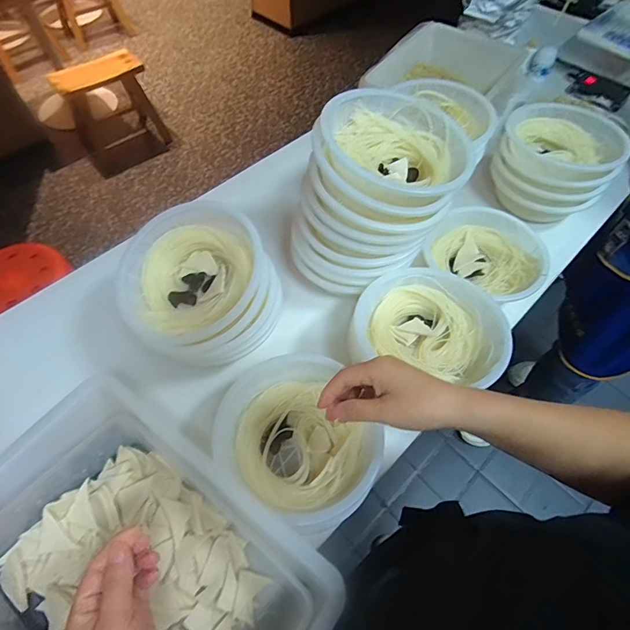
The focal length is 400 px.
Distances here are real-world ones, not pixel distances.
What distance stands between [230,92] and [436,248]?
224.4cm

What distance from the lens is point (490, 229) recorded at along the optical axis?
66.2 cm

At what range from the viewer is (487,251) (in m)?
0.671

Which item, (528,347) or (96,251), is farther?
(96,251)

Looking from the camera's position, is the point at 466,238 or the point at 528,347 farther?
the point at 528,347

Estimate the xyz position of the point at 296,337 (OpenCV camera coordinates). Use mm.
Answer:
(-28, 34, 622)

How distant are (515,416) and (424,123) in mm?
377

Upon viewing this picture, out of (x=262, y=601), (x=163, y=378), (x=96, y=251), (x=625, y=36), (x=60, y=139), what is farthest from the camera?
(x=60, y=139)

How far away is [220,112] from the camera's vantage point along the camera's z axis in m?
2.308

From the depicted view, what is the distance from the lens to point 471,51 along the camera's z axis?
90.3 centimetres

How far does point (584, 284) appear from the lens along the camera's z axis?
900 mm

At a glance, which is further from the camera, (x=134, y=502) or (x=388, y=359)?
(x=134, y=502)

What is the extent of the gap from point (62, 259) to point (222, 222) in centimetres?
84.7

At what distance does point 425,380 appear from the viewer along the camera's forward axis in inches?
14.03

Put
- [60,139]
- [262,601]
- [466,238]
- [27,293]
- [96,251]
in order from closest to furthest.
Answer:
[262,601], [466,238], [27,293], [96,251], [60,139]

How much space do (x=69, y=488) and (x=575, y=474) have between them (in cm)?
49.5

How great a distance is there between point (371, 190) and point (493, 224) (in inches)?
12.31

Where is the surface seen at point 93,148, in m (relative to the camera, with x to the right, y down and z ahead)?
(-1.109, -0.834, 2.021)

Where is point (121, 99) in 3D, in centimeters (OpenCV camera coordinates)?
(-110.3, -122.9, 230.5)

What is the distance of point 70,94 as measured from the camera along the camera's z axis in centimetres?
183.8

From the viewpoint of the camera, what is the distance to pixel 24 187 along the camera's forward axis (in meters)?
2.095

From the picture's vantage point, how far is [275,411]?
49.6 cm

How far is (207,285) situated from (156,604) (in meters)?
0.351
